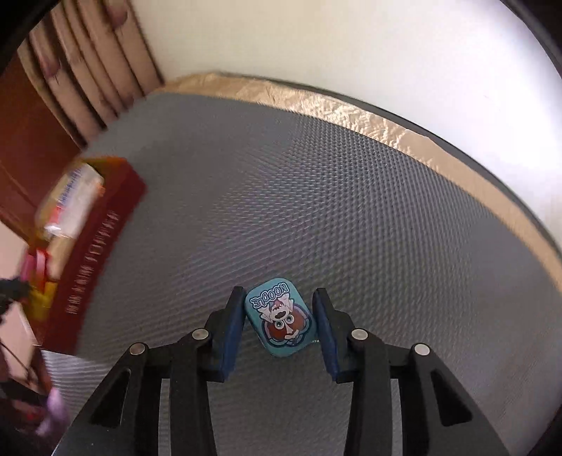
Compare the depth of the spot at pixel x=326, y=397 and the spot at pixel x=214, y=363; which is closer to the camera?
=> spot at pixel x=214, y=363
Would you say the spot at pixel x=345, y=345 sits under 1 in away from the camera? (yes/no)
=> No
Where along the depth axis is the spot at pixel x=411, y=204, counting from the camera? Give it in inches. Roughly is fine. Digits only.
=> 6
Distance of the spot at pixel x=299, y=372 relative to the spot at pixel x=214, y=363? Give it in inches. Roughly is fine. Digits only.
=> 3
